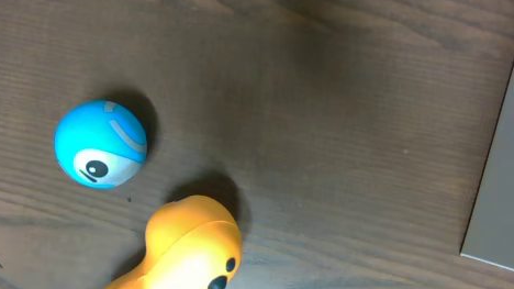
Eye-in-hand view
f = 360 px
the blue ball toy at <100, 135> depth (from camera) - 22 cm
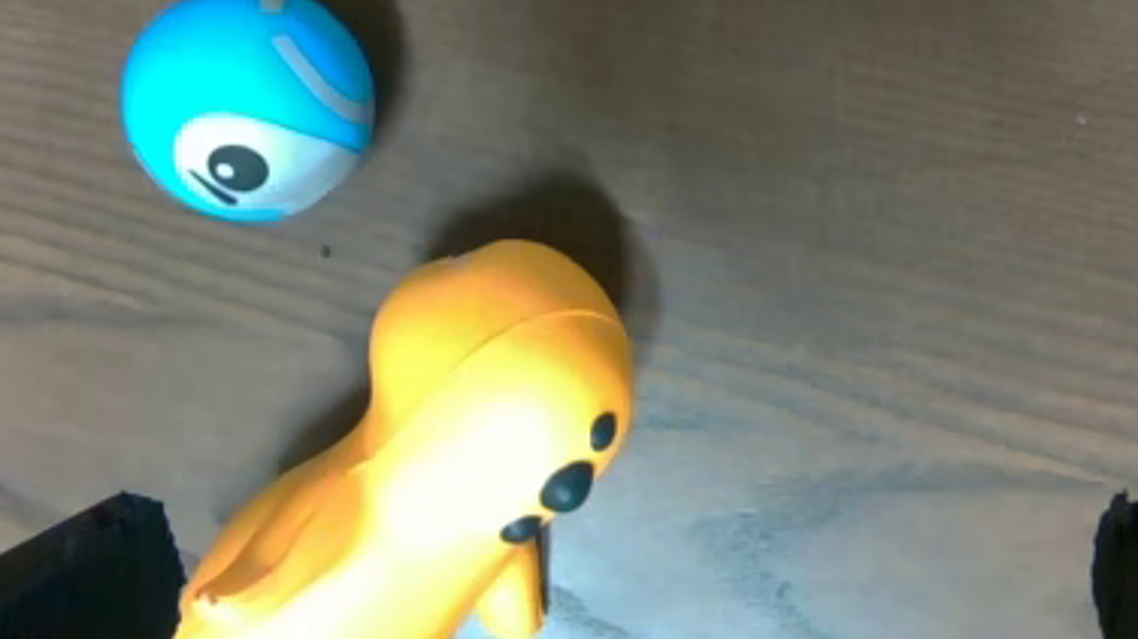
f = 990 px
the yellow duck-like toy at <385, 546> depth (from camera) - 21 cm
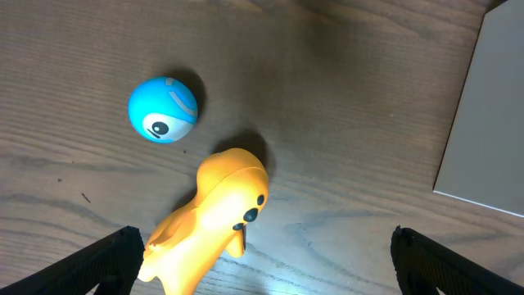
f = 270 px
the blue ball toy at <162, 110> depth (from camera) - 22 cm
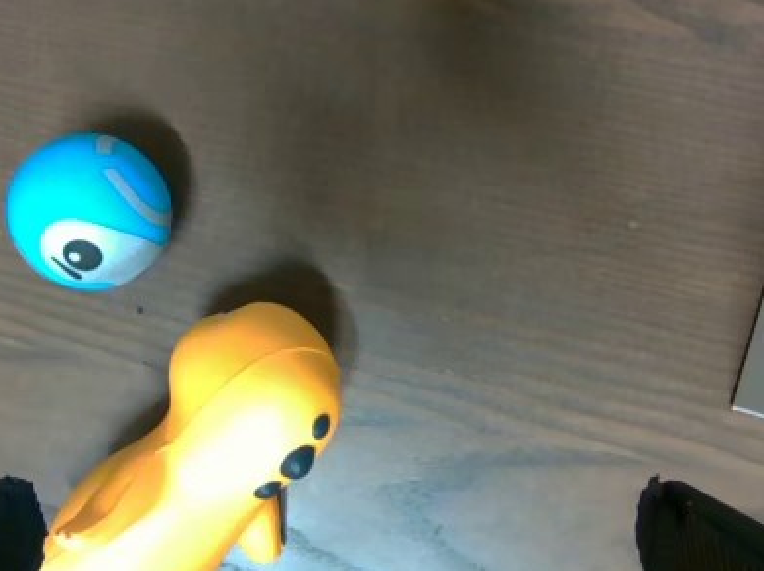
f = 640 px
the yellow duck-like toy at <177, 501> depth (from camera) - 21 cm
